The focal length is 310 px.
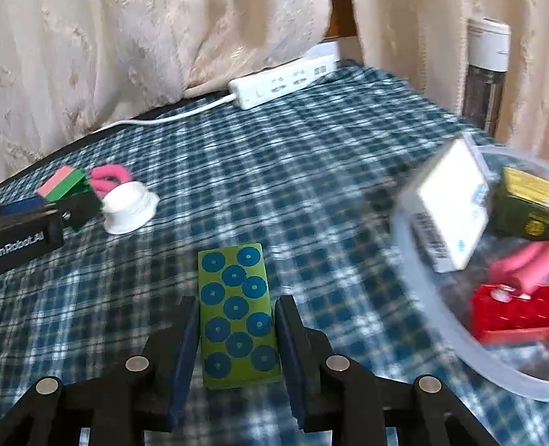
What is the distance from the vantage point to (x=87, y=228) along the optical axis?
29.8 cm

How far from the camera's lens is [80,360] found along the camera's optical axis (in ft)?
0.598

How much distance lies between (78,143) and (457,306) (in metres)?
0.623

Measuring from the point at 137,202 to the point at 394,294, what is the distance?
24.1cm

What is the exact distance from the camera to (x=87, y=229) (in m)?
0.297

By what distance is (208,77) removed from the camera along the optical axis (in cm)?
47.4

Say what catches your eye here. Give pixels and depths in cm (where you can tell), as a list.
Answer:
- clear plastic bowl (440, 323)
- dark green box (533, 203)
- white carton (447, 205): 18.6 cm
- red brick (513, 313)

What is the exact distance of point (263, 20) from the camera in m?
0.374

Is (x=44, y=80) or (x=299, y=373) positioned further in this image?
(x=44, y=80)

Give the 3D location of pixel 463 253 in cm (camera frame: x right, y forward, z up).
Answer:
(13.1, 18.4, -2.0)

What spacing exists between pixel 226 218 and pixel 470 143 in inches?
8.70

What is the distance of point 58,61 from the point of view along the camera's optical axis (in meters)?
0.383

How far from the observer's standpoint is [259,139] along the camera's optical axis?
0.364 meters

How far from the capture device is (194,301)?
11.1 cm

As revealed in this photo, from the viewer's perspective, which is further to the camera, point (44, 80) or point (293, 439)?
point (44, 80)

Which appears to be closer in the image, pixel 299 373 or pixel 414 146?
pixel 299 373

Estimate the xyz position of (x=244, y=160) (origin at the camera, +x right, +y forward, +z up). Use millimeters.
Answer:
(-33, 338, 69)

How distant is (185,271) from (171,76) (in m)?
0.347
